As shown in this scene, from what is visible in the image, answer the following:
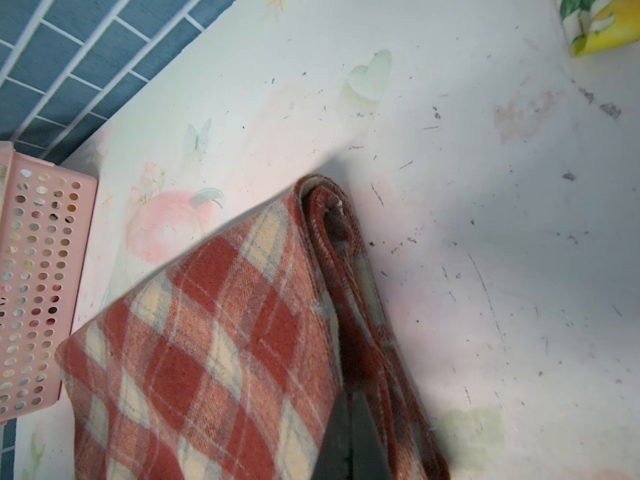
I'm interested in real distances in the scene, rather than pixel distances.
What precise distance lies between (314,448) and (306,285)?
0.276 ft

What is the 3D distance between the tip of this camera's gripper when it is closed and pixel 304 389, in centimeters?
7.1

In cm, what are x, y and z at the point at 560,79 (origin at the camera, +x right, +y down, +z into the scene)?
(12.3, -7.7, 12.9)

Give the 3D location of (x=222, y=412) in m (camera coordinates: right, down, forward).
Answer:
(-0.072, 0.120, 0.205)

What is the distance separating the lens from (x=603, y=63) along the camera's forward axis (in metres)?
0.120

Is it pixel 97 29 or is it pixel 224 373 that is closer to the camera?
pixel 224 373

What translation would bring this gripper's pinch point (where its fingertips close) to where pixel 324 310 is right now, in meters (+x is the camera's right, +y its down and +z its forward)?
(-0.005, -0.018, 0.054)

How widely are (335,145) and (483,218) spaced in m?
0.112

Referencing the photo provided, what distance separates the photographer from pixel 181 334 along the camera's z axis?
0.233 meters

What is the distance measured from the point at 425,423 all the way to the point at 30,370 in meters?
0.505

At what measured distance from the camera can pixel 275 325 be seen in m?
0.178

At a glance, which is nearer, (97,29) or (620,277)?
(620,277)

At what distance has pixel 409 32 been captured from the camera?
0.180 m

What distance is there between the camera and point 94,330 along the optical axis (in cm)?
31.8

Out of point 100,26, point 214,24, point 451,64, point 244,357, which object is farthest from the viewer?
point 100,26

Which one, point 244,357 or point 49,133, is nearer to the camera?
point 244,357

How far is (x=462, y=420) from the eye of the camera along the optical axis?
13.5 cm

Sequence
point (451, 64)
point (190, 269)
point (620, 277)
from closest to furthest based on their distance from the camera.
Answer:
point (620, 277)
point (451, 64)
point (190, 269)

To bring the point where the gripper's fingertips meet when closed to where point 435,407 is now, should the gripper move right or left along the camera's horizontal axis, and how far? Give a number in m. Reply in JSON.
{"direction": "right", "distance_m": 0.057}

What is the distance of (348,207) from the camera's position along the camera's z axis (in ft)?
0.603

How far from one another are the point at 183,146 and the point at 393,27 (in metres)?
0.238

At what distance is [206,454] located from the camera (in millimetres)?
211

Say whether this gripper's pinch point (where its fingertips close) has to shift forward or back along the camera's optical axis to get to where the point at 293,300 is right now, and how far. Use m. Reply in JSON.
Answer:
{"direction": "forward", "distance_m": 0.078}

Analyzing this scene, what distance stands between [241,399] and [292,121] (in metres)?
0.202

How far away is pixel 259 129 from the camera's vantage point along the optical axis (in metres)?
0.250

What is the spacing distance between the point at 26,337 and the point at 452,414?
509 millimetres

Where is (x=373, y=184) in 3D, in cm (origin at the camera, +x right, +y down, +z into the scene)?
(3.7, -3.4, 18.1)
